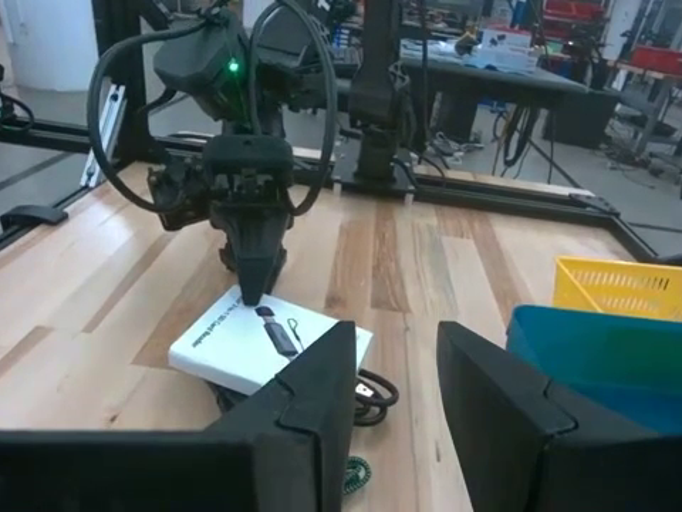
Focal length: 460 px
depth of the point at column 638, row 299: 47.7 centimeters
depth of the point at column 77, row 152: 70.0 centimeters
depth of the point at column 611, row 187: 370.5 centimeters
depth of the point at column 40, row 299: 40.0 centimeters
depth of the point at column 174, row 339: 37.6 centimeters
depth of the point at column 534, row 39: 114.9 centimeters
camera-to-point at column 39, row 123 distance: 73.4 centimeters
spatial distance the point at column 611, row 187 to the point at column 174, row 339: 412.2 centimeters
